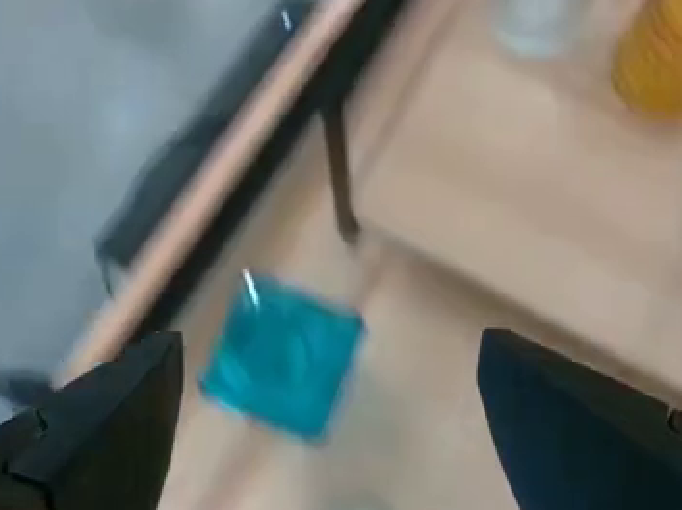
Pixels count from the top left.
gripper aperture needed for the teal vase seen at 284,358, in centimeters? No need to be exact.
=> 7 cm or so.
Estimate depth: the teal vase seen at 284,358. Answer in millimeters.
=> Somewhere near 309 mm.
